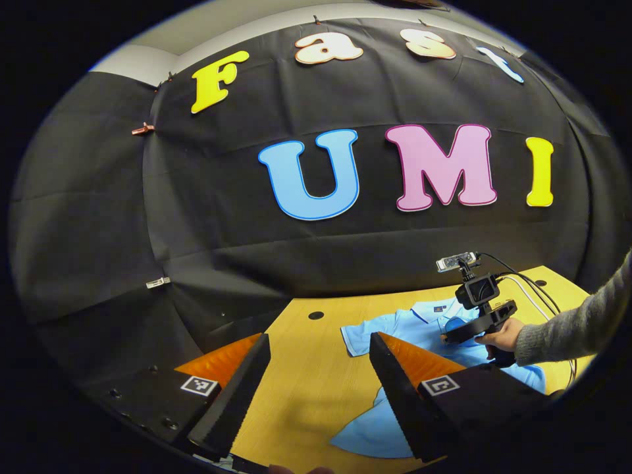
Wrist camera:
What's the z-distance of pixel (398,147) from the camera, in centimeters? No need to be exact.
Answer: around 53 cm
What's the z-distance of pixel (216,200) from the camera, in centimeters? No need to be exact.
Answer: around 68 cm
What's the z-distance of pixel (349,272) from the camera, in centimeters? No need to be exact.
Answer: around 71 cm
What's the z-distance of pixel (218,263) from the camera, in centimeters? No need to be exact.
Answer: around 74 cm
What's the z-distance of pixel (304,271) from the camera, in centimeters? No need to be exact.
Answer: around 73 cm
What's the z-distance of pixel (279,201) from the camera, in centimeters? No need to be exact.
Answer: around 64 cm
